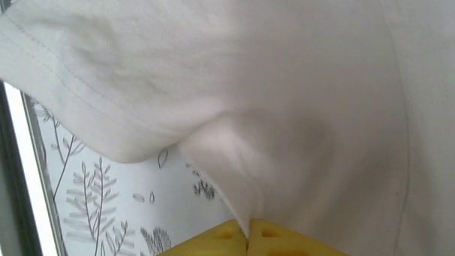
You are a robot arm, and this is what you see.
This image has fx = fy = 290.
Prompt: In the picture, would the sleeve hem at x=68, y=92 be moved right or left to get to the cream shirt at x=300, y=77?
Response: right

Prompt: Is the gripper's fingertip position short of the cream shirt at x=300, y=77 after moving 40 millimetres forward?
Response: yes

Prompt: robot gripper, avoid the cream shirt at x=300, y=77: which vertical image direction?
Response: down

